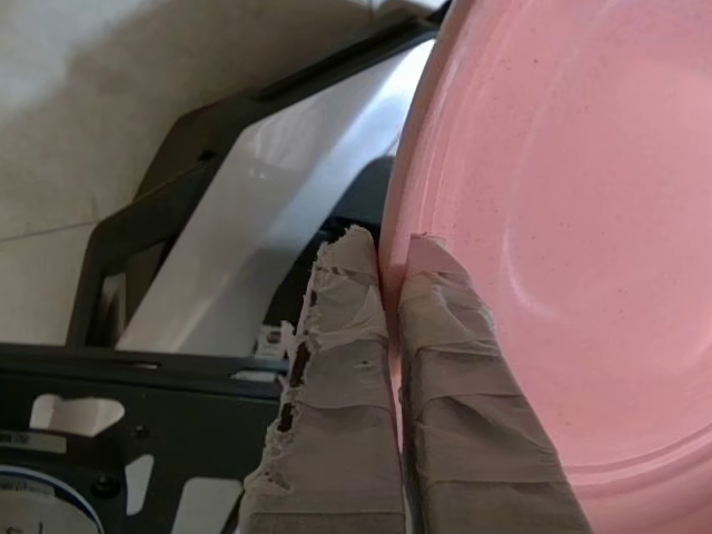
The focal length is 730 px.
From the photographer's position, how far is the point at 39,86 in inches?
25.92

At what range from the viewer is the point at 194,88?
69.7 cm

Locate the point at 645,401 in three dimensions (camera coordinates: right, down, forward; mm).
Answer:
(72, 33, 180)

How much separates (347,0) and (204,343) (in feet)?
1.177

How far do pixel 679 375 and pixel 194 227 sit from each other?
15.32 inches

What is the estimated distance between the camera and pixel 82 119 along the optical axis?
0.682 metres

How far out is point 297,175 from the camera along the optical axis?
502mm

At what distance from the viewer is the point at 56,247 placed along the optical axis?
0.736 m

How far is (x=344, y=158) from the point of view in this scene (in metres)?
0.503

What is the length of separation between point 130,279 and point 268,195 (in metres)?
0.129

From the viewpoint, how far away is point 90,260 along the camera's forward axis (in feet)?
1.694

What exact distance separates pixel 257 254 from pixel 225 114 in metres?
0.101

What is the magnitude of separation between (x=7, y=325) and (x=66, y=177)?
187 mm

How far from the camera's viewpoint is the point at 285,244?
0.524 metres

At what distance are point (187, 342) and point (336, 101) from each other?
21.0 centimetres

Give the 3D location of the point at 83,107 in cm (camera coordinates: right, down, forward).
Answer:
(-25.7, -15.0, 67.8)

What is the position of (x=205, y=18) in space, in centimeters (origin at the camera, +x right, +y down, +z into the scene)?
(-13.9, -22.8, 66.9)

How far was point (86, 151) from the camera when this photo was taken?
2.289ft
